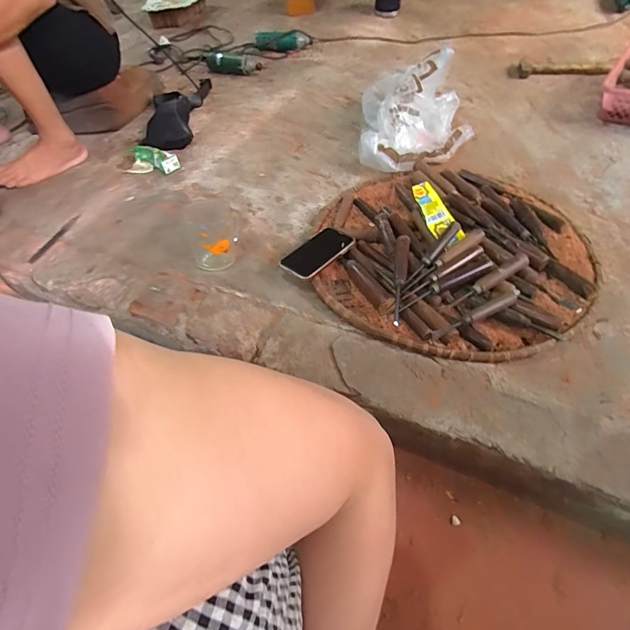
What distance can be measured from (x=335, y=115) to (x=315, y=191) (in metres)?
0.38

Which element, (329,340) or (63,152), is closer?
(329,340)

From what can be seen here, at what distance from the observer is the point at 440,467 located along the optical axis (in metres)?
0.54

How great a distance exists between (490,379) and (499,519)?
0.606 feet

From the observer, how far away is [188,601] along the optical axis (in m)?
0.12

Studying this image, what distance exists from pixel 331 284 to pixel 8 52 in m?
0.81

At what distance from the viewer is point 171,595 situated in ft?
0.37

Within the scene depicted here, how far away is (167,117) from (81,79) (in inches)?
13.49

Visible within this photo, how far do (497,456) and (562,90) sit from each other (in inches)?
46.28

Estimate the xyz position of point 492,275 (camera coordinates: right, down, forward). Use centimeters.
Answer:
(29.1, -6.6, 60.7)

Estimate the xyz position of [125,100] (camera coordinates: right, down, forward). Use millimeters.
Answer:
(-573, -649, 1117)

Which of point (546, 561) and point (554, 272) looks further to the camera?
point (554, 272)

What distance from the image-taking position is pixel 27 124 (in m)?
1.10

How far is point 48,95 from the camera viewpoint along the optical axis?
32.94 inches

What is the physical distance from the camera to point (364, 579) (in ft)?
0.76

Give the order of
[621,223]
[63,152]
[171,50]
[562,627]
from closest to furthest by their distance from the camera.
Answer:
[562,627]
[621,223]
[63,152]
[171,50]

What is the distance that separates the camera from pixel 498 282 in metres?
0.60

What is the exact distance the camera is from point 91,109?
1.05 metres

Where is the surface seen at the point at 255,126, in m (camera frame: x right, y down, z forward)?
(-0.167, -0.536, 1.051)

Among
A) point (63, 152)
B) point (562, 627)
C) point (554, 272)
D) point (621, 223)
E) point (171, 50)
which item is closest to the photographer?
point (562, 627)

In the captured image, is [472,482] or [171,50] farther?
[171,50]

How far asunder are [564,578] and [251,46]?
1.69 meters

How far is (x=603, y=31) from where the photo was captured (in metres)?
1.33
